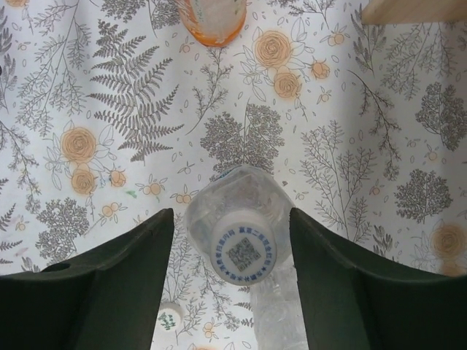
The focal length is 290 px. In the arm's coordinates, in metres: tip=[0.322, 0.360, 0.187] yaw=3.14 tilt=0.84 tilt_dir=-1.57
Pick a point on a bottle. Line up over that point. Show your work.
Bottle: pixel (214, 22)
Spot straight below the gripper: (234, 190)
Error right in the picture ≈ -0.016 m
Error up in the picture ≈ 0.151 m
Picture right, in the arm's axes = (cos(yaw), sin(yaw)) = (cos(3.14), sin(3.14)) = (-1.000, 0.002)
Picture up, in the arm's axes = (-sin(yaw), cos(yaw)) = (-0.002, -1.000)
Move = error right * picture right + error up * picture up = -0.016 * (-1.000, 0.002) + 0.151 * (-0.002, -1.000) = (0.016, -0.151) m
New position = tip + move = (0.322, 0.360) + (0.016, -0.151) = (0.338, 0.209) m
Length of the move = sqrt(0.016^2 + (-0.151)^2) = 0.152 m
Lined up already (within 0.02 m)? 0.152 >= 0.02, so no
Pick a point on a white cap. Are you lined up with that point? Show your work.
White cap: pixel (169, 315)
Spot straight below the gripper: (234, 190)
Error right in the picture ≈ -0.072 m
Error up in the picture ≈ -0.139 m
Picture right, in the arm's axes = (cos(yaw), sin(yaw)) = (cos(3.14), sin(3.14)) = (-1.000, 0.002)
Picture up, in the arm's axes = (-sin(yaw), cos(yaw)) = (-0.002, -1.000)
Move = error right * picture right + error up * picture up = -0.072 * (-1.000, 0.002) + (-0.139) * (-0.002, -1.000) = (0.072, 0.139) m
New position = tip + move = (0.322, 0.360) + (0.072, 0.139) = (0.394, 0.499) m
Length of the move = sqrt(0.072^2 + 0.139^2) = 0.157 m
Lined up (within 0.02 m)? 0.157 >= 0.02, so no
